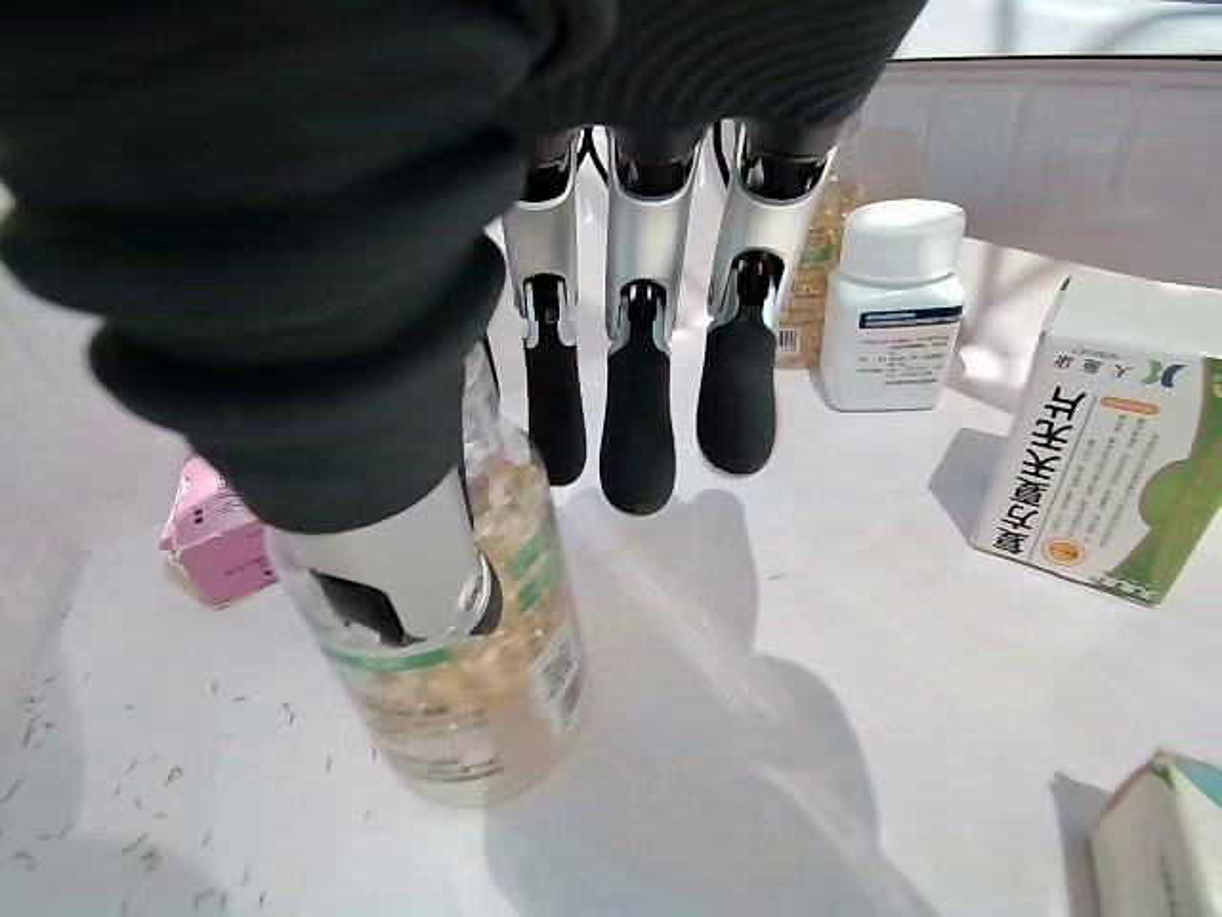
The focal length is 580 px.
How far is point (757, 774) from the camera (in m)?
0.134
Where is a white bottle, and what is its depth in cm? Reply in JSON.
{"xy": [896, 308], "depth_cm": 20.3}
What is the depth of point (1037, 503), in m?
0.150
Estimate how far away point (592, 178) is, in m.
0.244
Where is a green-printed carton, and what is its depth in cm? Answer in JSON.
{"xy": [1108, 469], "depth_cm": 13.5}
